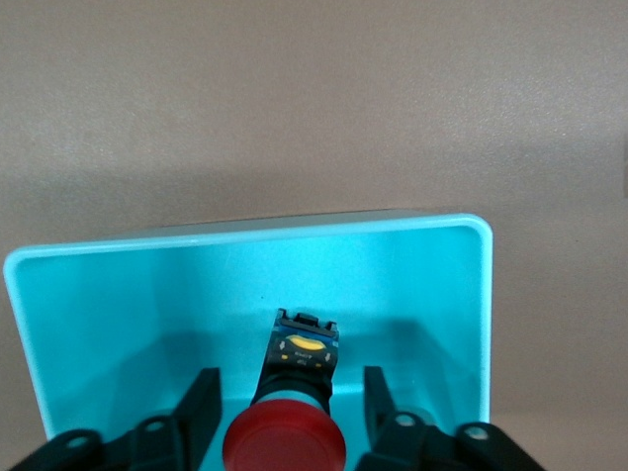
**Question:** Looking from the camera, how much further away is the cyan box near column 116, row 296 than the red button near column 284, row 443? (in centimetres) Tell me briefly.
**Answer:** About 4.8 centimetres.

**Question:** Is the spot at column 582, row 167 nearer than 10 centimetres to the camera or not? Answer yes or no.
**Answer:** No

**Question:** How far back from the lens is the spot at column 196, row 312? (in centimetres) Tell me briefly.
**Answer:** Approximately 18.8 centimetres.

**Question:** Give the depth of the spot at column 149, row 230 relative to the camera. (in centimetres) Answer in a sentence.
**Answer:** It's roughly 17.4 centimetres from the lens.

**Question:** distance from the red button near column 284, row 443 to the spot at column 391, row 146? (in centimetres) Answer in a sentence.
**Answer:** They're about 12.5 centimetres apart.

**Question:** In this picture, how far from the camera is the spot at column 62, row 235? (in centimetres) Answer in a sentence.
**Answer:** I'd estimate 18.2 centimetres.

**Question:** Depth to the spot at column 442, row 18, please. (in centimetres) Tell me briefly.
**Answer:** Estimated at 16.1 centimetres.

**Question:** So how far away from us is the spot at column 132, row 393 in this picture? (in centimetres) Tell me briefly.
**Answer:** Close to 16.5 centimetres.

